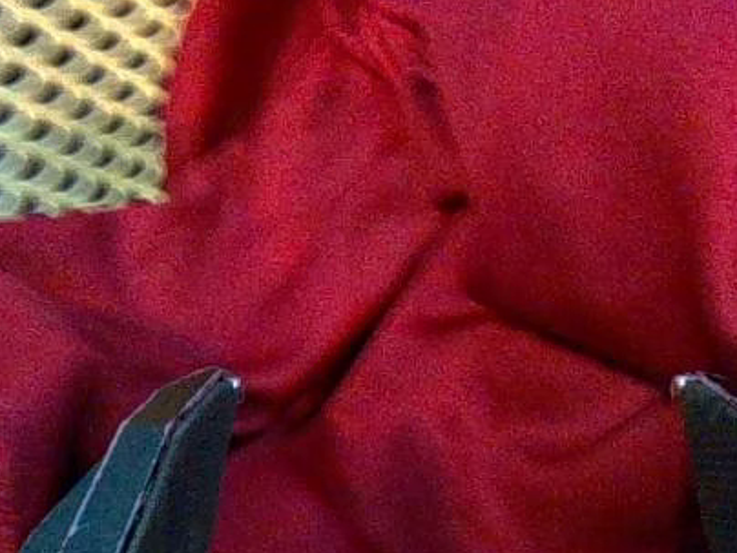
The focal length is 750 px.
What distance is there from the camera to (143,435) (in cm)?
8.4

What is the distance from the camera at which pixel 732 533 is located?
0.283ft

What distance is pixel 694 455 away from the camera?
98 millimetres

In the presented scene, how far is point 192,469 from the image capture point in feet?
0.29

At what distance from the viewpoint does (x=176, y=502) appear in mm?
82

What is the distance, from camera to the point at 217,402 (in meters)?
0.10
